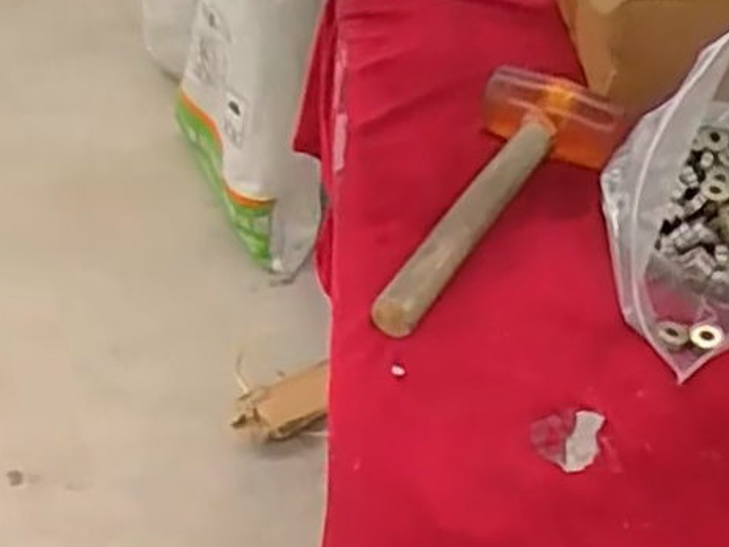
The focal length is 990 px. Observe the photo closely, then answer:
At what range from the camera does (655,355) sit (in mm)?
596

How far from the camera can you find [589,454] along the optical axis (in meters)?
0.547

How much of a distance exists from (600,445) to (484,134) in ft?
0.982

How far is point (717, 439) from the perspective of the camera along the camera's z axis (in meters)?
0.545

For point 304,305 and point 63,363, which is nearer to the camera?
point 63,363

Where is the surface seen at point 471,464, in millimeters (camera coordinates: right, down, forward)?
(58, 104, 530)

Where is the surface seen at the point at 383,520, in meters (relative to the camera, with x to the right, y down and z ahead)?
(0.010, 0.127, 0.502)

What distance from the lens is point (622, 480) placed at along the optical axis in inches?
21.10

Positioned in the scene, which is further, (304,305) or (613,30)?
(304,305)

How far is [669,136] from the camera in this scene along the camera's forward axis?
0.649m

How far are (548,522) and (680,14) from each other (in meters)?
0.430

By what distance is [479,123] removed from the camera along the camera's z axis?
0.775m

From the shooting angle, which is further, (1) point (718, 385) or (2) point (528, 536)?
(1) point (718, 385)

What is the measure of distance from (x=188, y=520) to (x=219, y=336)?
37.4cm

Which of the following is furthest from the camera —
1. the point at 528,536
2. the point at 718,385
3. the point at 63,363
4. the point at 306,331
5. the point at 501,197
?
the point at 306,331

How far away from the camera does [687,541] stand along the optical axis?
0.500 m

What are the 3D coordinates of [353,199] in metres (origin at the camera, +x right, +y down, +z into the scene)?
(-0.007, -0.053, 0.732)

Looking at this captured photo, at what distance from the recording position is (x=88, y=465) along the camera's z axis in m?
1.462

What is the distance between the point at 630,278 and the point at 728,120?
17.1 cm

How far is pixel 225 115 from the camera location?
5.687ft

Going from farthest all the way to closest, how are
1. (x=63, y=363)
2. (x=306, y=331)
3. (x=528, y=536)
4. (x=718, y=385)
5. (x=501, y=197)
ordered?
(x=306, y=331) > (x=63, y=363) > (x=501, y=197) > (x=718, y=385) > (x=528, y=536)

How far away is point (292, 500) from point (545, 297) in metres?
0.909

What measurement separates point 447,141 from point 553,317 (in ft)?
0.646
